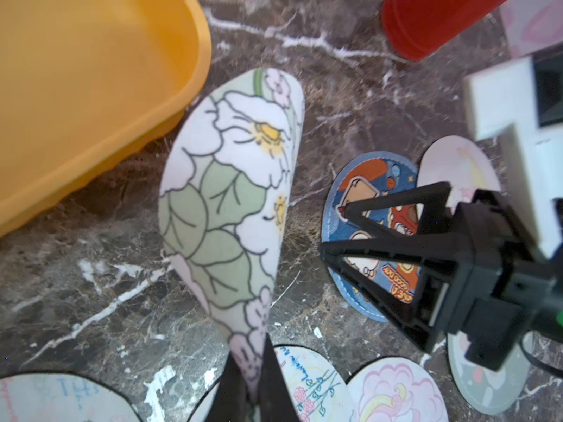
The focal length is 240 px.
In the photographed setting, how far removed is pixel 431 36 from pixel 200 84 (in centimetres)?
30.4

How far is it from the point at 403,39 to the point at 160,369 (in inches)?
16.79

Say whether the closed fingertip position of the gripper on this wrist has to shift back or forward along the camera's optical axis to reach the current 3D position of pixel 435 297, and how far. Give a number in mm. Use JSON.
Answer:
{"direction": "forward", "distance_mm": 46}

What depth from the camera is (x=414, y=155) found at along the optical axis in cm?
32.7

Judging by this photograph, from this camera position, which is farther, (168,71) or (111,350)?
(168,71)

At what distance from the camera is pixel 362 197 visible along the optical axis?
0.923 ft

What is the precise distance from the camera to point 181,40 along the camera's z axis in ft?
0.53

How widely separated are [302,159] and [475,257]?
16.5cm

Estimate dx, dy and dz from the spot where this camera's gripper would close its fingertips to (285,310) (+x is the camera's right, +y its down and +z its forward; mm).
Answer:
(13, 40, 137)

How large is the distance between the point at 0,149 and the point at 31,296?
99 millimetres

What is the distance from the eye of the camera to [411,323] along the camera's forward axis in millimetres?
149

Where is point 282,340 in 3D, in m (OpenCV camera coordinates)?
(-0.001, 0.116, 0.228)

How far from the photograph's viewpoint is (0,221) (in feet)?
0.30

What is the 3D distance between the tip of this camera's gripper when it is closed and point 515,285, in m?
0.12

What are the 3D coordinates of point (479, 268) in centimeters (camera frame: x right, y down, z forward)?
(9.0, 2.5, 12.1)

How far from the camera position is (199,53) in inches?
5.53

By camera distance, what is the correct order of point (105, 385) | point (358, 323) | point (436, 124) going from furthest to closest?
1. point (436, 124)
2. point (358, 323)
3. point (105, 385)

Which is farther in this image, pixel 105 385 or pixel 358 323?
pixel 358 323

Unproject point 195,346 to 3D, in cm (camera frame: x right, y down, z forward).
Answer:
(-7.4, 10.7, 19.3)

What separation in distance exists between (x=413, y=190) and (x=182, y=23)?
207 millimetres

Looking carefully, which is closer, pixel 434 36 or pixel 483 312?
pixel 483 312

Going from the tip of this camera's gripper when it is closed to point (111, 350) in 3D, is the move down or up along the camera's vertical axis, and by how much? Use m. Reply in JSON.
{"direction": "down", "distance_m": 0.050}

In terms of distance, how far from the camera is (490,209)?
0.16 meters

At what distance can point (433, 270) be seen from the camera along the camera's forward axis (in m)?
0.13

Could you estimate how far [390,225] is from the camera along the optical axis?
0.969ft

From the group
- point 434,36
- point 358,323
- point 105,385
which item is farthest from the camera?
point 434,36

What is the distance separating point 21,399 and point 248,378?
0.20 metres
